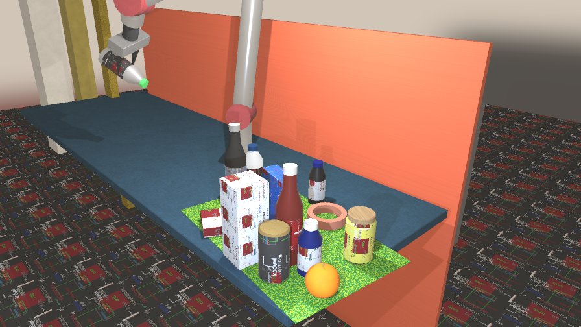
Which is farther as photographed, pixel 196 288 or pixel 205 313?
pixel 196 288

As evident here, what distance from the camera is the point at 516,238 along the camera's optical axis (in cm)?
233.0

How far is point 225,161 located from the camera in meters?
1.159

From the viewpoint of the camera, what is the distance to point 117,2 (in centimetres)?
115.4

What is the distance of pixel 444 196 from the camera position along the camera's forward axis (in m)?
1.247

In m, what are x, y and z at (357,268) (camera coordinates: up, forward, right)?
(-0.234, 0.942, 0.149)

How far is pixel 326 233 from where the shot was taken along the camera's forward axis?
107.2 cm

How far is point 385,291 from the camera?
1517 millimetres

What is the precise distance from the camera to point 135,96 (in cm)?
232.9

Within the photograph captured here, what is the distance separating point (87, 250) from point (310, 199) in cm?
147.4

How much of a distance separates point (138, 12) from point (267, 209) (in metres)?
0.672

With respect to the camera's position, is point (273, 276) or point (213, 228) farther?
point (213, 228)

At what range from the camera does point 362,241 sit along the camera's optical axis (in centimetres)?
92.6

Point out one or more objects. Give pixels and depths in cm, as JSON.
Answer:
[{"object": "can", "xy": [273, 252], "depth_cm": 85.1}, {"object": "bottle", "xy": [316, 183], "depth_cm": 118.3}]

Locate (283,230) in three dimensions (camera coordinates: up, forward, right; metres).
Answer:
(-0.134, 0.856, -0.015)

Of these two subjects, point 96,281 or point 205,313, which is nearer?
point 205,313

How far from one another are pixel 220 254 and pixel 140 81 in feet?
2.210

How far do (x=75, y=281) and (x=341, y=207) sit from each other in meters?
1.422
